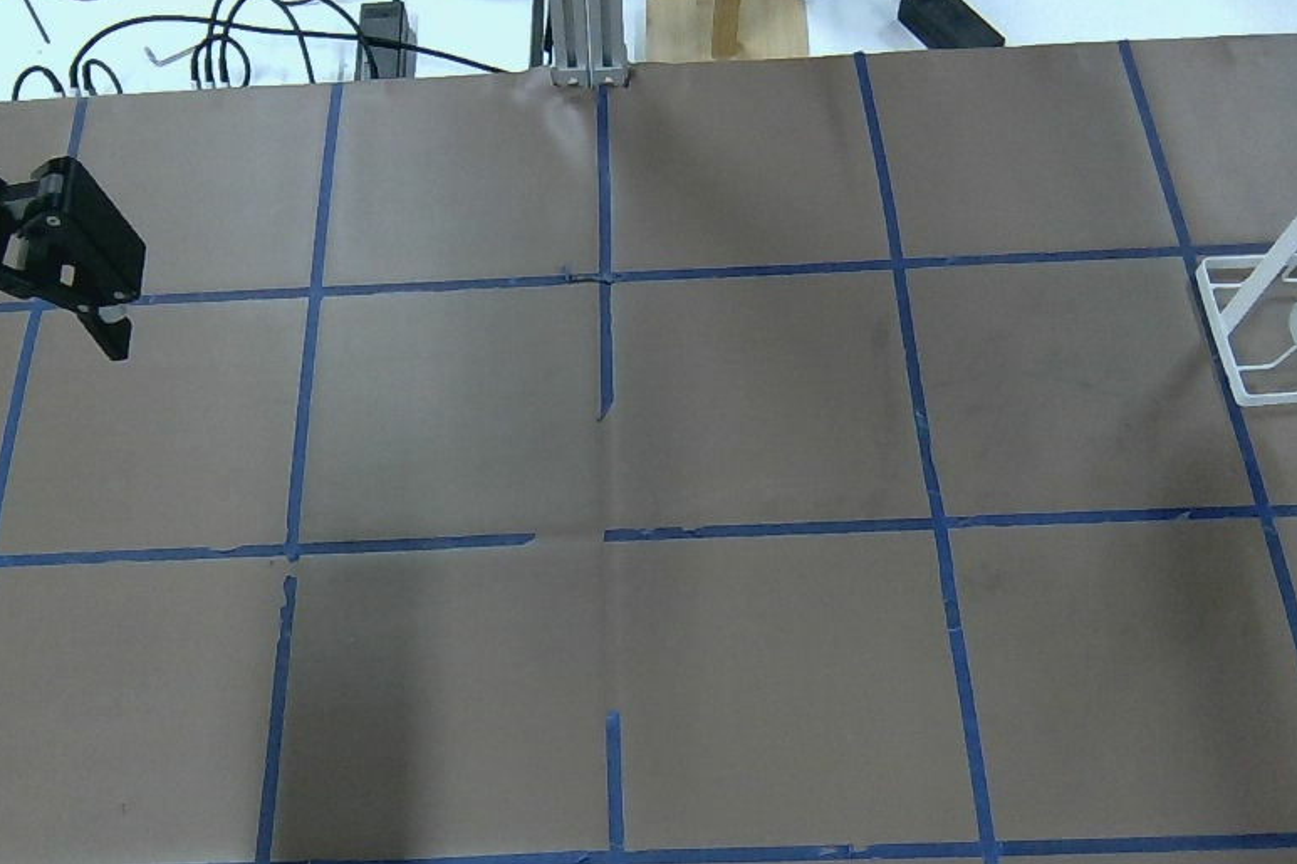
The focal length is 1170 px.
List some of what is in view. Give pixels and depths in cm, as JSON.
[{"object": "black power adapter", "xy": [933, 12], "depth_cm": 116.4}, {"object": "wooden mug tree stand", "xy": [727, 20], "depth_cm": 114.2}]
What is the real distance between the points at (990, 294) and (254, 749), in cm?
67.4
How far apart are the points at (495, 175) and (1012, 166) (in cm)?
44.5
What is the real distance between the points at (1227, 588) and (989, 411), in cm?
21.1
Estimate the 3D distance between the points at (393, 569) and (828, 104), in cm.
57.1
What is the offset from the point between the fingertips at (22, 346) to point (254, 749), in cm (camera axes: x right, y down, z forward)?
2.4, 23.3, 29.2
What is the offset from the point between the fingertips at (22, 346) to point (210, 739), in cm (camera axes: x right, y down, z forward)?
-0.9, 22.7, 29.8
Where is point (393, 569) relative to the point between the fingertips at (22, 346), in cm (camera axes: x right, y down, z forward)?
11.5, 10.7, 34.2
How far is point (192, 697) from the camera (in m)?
0.85
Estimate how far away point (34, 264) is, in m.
0.47
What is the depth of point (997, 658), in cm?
82.9
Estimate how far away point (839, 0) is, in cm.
120.3
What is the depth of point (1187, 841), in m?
0.77
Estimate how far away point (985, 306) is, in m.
0.95
